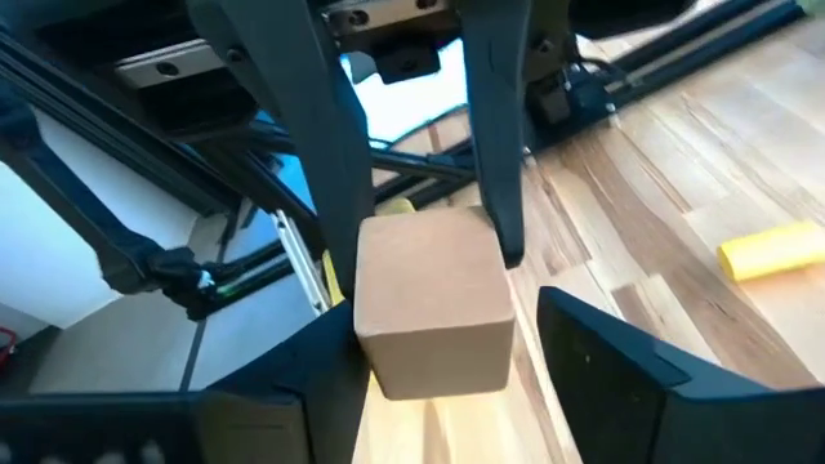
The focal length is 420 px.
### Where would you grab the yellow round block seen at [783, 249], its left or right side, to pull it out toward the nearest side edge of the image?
right

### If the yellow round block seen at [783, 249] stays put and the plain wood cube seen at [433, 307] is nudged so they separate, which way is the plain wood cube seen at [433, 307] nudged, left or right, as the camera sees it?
left

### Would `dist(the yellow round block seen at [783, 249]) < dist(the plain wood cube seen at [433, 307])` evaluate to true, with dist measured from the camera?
no

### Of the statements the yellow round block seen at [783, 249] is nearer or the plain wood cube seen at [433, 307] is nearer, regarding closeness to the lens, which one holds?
the plain wood cube is nearer

